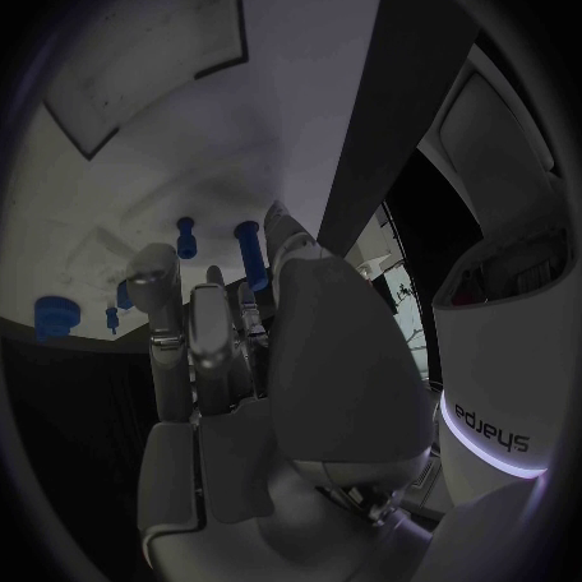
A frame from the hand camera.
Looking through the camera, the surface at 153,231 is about 92mm away.
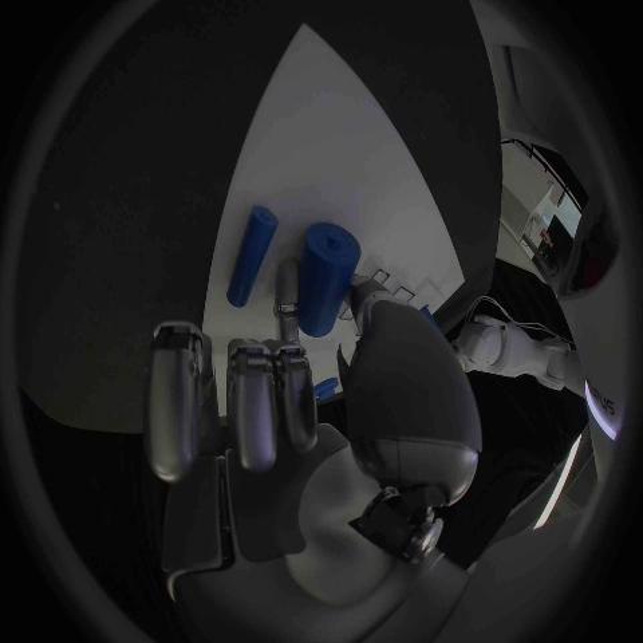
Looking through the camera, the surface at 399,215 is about 123mm away.
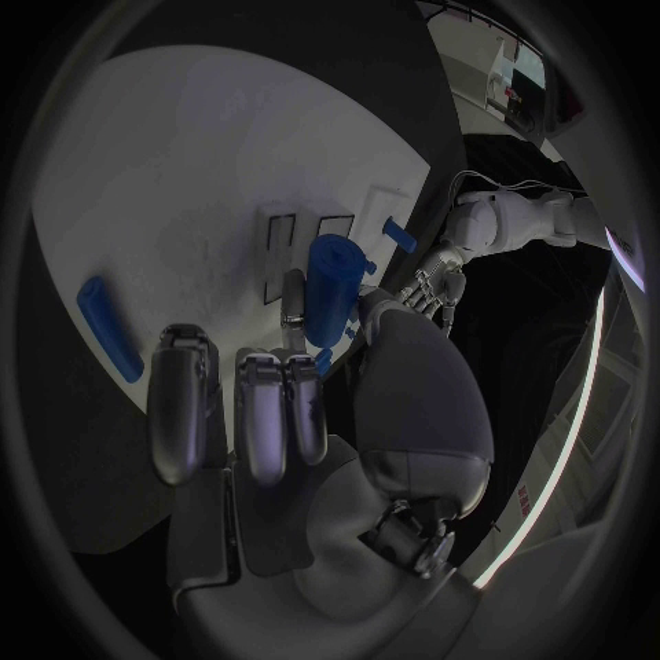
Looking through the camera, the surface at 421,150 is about 183mm away.
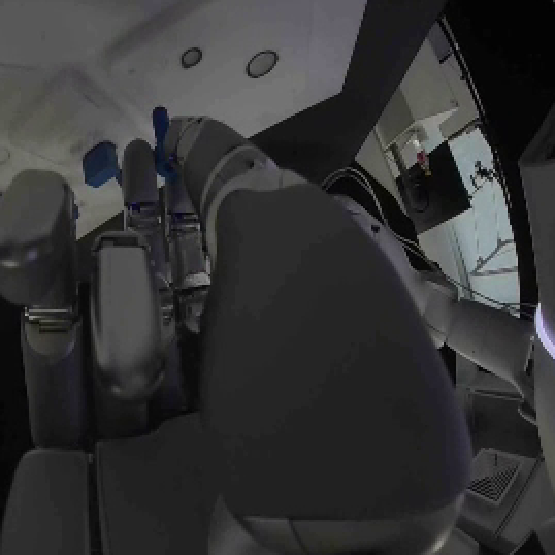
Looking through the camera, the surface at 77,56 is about 89mm away.
